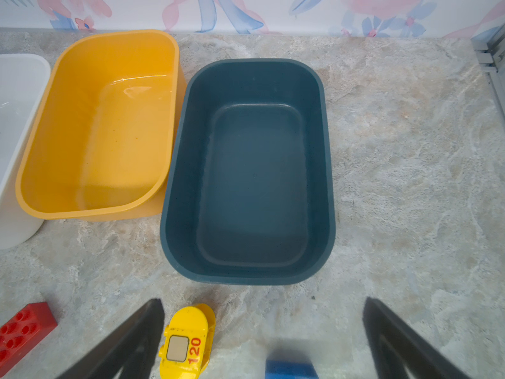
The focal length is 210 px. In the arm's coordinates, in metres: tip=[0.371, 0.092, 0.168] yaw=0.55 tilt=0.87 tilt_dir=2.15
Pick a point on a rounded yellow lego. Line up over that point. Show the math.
Rounded yellow lego: at (186, 349)
Spot straight below the gripper: (266, 295)
Error right in the image ~ -0.074 m
Error up in the image ~ -0.041 m
Image right, in the arm's axes = (cos(yaw), sin(yaw)) = (cos(0.55), sin(0.55)) = (0.853, 0.523)
Image up, in the arm's axes = (-sin(yaw), cos(yaw)) = (-0.523, 0.853)
Move = error right * image right + error up * image up = -0.074 * (0.853, 0.523) + (-0.041) * (-0.523, 0.853) = (-0.042, -0.074) m
Goal = tip + move = (0.371, 0.092) + (-0.042, -0.074) = (0.329, 0.018) m
Distance to move = sqrt((-0.042)**2 + (-0.074)**2) = 0.085 m
Lined up before the move (within 0.02 m)? 0.085 >= 0.02, so no
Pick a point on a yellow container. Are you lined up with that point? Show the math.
Yellow container: at (95, 163)
Spot straight below the gripper: (266, 295)
Error right in the image ~ -0.237 m
Error up in the image ~ 0.157 m
Image right, in the arm's axes = (cos(yaw), sin(yaw)) = (cos(0.55), sin(0.55)) = (0.853, 0.523)
Image up, in the arm's axes = (-sin(yaw), cos(yaw)) = (-0.523, 0.853)
Move = error right * image right + error up * image up = -0.237 * (0.853, 0.523) + 0.157 * (-0.523, 0.853) = (-0.284, 0.010) m
Goal = tip + move = (0.371, 0.092) + (-0.284, 0.010) = (0.087, 0.102) m
Distance to move = sqrt((-0.284)**2 + 0.010**2) = 0.284 m
Lined up (within 0.02 m)? 0.284 >= 0.02, so no
